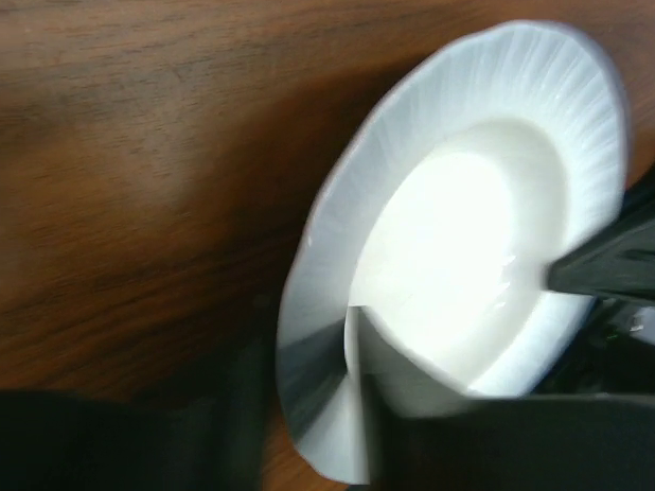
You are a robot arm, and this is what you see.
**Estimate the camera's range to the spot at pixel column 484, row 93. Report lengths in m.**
About 0.13 m.

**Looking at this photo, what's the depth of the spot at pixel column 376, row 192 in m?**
About 0.13 m.

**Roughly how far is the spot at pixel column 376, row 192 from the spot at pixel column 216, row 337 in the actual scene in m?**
About 0.08 m.

